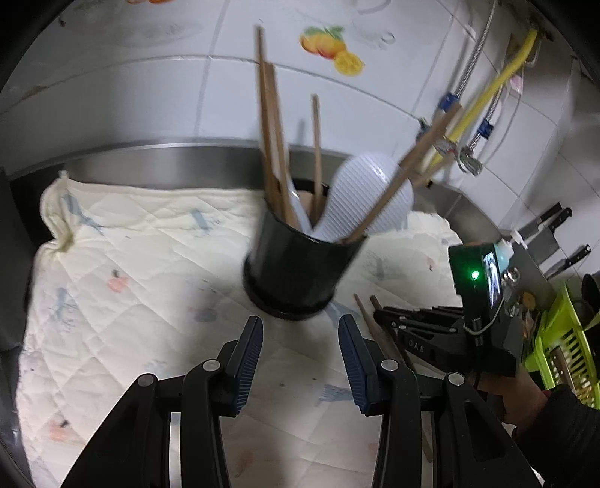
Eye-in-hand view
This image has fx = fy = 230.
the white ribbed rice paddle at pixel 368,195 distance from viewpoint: 17.5 cm
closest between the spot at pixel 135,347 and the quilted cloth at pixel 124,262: The spot at pixel 135,347
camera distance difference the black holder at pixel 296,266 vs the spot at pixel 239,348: 10.3 cm
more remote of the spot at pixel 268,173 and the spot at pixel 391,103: The spot at pixel 391,103
